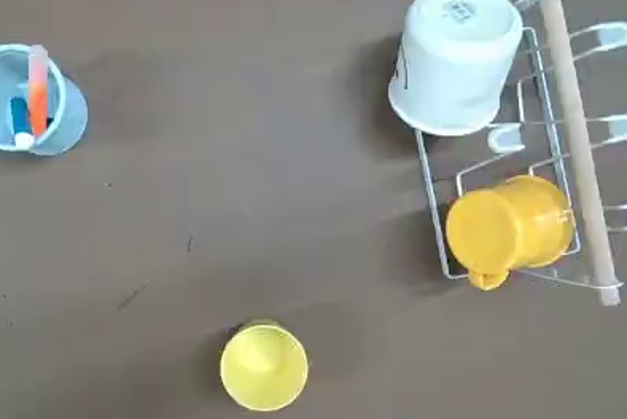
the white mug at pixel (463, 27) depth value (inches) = 18.0
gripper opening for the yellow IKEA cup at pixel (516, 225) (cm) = 6.5
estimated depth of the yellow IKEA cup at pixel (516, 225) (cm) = 45.3
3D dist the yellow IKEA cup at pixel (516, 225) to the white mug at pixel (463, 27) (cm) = 15.2
